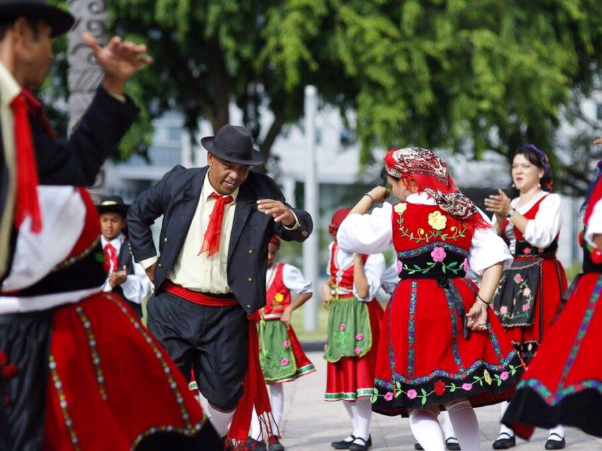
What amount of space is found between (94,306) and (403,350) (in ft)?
13.7

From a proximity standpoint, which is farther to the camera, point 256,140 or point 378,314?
point 256,140

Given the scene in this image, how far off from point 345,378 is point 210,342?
14.8ft

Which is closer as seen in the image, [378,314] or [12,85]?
[12,85]

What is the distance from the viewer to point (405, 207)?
1172cm

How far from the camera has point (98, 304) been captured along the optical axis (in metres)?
7.70

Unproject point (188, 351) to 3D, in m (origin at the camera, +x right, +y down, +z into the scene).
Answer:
(-0.59, 0.67, 12.15)

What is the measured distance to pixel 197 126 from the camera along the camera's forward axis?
4572cm

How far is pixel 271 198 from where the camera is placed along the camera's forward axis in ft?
41.4

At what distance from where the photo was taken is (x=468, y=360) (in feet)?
37.7

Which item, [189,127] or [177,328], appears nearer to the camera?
[177,328]

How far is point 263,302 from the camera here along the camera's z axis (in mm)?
12188

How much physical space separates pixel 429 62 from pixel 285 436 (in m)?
21.4

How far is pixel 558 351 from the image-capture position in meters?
8.29

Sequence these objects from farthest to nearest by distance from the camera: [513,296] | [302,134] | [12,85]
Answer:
[302,134] → [513,296] → [12,85]

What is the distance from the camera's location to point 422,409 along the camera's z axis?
11.7m

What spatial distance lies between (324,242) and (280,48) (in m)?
22.4

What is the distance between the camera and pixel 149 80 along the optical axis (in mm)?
38632

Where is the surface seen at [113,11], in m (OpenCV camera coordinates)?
(-2.99, -3.43, 36.88)

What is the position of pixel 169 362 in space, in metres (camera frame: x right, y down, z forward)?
(-0.45, 0.47, 7.92)

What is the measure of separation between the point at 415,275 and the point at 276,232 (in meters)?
0.98

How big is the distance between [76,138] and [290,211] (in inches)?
178

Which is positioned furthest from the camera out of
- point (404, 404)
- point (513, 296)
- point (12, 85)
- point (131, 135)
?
point (131, 135)
